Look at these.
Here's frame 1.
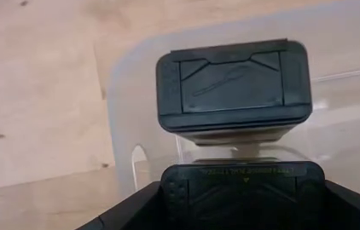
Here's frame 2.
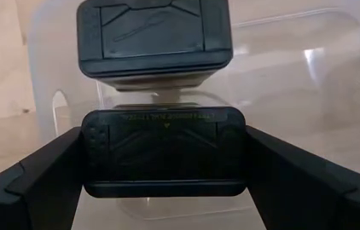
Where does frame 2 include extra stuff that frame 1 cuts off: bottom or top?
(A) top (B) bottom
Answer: (B)
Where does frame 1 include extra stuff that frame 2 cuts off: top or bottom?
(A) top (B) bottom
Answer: (A)
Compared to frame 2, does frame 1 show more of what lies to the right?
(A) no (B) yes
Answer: (A)
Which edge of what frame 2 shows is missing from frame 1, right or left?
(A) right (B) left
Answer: (A)
